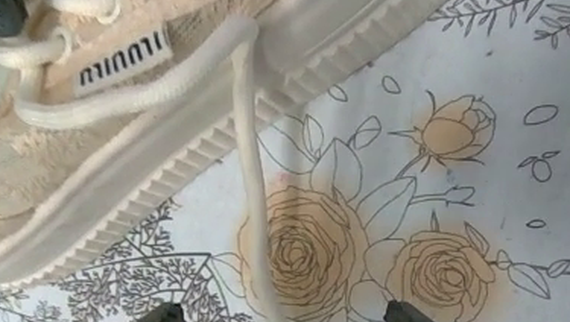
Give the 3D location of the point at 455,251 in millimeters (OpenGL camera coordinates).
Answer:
(45, -24, -173)

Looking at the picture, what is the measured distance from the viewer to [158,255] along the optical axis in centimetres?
20.9

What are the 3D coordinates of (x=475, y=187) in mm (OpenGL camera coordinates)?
(50, -7, -173)

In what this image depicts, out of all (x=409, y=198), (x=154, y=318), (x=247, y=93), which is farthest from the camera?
(x=409, y=198)

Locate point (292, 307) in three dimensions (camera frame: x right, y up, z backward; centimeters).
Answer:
(0.2, -4.3, -19.0)

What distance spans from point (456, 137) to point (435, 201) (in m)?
0.018

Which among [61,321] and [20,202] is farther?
[61,321]

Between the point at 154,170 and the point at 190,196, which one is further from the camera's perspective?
the point at 190,196

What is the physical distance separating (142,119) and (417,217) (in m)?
0.077

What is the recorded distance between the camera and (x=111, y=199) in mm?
187

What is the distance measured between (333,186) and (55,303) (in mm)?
109

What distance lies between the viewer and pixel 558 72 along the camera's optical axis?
167mm

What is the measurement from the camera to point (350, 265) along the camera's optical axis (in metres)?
0.184

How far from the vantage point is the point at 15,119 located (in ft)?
0.484

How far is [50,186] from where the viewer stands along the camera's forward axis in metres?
0.167

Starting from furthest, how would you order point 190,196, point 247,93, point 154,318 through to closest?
point 190,196 > point 247,93 > point 154,318

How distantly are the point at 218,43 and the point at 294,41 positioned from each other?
2.1 centimetres

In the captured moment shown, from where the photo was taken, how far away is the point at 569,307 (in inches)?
6.35

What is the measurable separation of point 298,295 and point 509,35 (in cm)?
9.1

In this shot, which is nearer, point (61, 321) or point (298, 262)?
point (298, 262)

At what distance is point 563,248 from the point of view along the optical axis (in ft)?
0.535

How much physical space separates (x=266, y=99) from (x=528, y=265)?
0.080m

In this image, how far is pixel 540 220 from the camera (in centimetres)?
16.5
